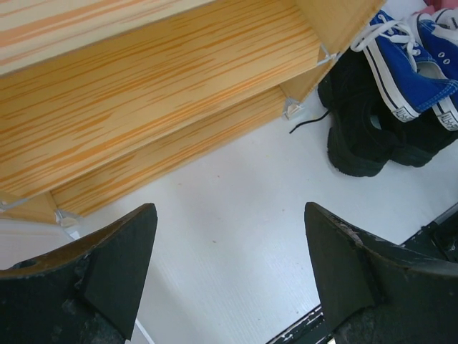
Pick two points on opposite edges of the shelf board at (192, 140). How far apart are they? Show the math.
Physical size ~ 39.3 cm
Endpoints: (58, 208), (283, 95)
Size in the image = sqrt((283 - 58)**2 + (208 - 95)**2) = 252 px
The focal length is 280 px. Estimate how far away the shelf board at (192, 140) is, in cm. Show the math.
Depth = focal length * physical size / size in the image = 280 * 39.3 / 252 = 43.7 cm
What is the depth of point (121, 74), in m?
0.305
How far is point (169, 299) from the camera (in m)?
0.398
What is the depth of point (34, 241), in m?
0.283
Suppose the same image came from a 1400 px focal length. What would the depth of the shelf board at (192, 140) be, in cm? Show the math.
Depth = focal length * physical size / size in the image = 1400 * 39.3 / 252 = 218.3 cm
